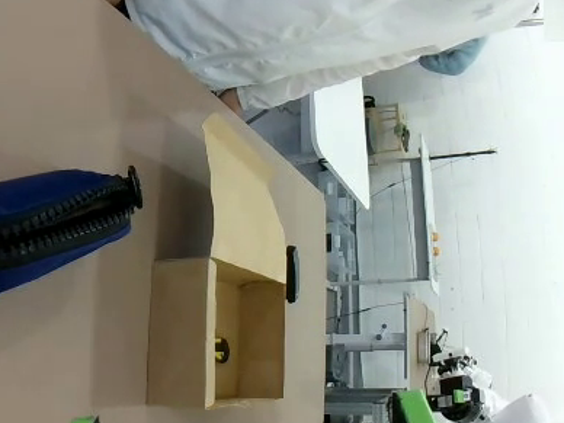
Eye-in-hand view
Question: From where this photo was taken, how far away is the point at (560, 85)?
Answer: I'd estimate 4302 millimeters.

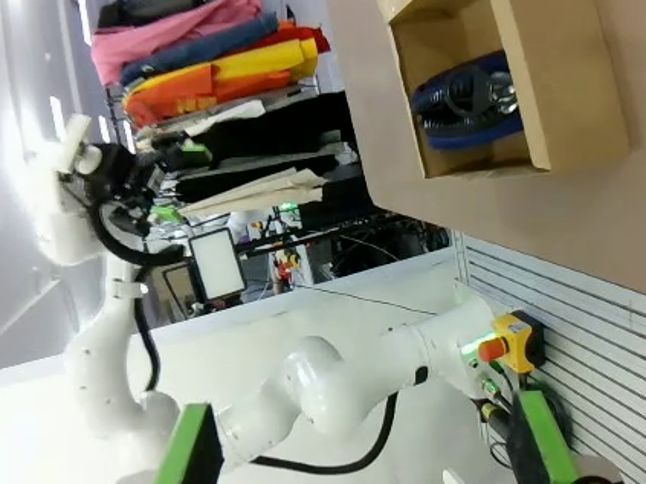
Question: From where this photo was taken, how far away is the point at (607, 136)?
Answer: I'd estimate 384 millimeters.

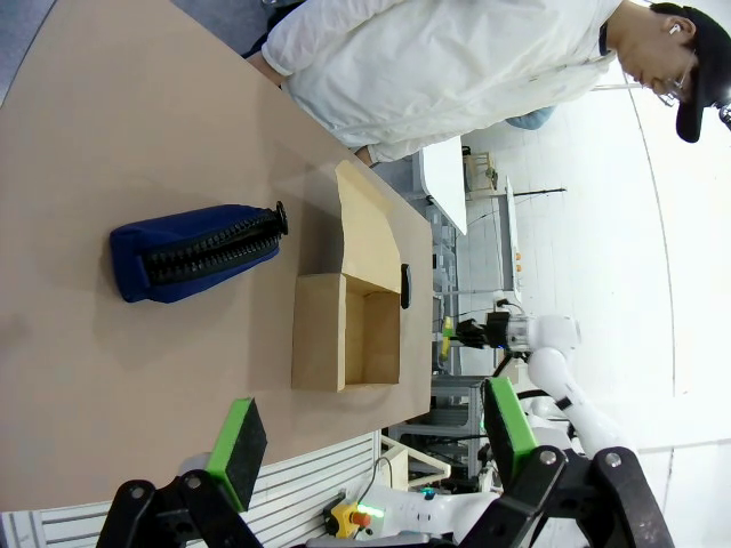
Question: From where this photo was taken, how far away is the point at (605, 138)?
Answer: I'd estimate 4011 millimeters.

